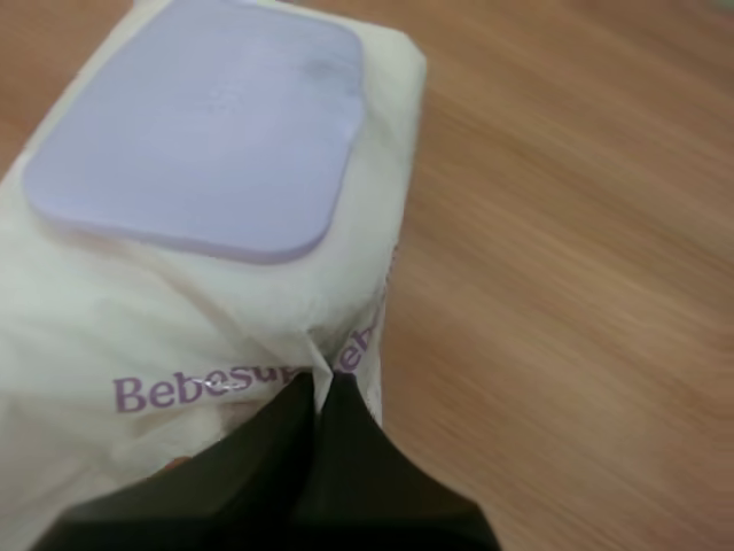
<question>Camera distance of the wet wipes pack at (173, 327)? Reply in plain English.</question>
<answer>The wet wipes pack at (173, 327) has a depth from the camera of 10.3 cm.</answer>
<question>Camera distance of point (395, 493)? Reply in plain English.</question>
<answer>Point (395, 493) has a depth from the camera of 6.3 cm.</answer>
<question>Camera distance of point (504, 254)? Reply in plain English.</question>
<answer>Point (504, 254) has a depth from the camera of 23.0 cm.</answer>
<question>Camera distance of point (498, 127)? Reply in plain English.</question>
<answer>Point (498, 127) has a depth from the camera of 28.3 cm.</answer>
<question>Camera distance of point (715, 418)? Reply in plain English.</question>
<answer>Point (715, 418) has a depth from the camera of 20.9 cm.</answer>
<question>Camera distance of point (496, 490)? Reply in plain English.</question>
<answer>Point (496, 490) has a depth from the camera of 16.8 cm.</answer>
